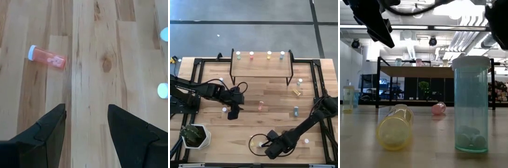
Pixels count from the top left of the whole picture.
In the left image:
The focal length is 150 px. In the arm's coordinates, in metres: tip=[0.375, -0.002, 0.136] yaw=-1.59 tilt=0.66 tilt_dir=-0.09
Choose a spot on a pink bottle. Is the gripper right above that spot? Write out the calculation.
Pink bottle: at (47, 57)
Where the gripper would land: (77, 124)
Error right in the picture ≈ -0.052 m
Error up in the picture ≈ 0.114 m
Picture right, in the arm's axes = (cos(yaw), sin(yaw)) = (cos(-1.59), sin(-1.59)) = (-0.019, -1.000)
Picture up, in the arm's axes = (-sin(yaw), cos(yaw)) = (1.000, -0.019)
Move = error right × picture right + error up × picture up = -0.052 × (-0.019, -1.000) + 0.114 × (1.000, -0.019) = (0.115, 0.050) m
New position = tip + move = (0.375, -0.002) + (0.115, 0.050) = (0.490, 0.048) m
Length of the move = √(0.115² + 0.050²) = 0.125 m
Lined up (within 0.02 m)? 0.125 ≥ 0.02, so no
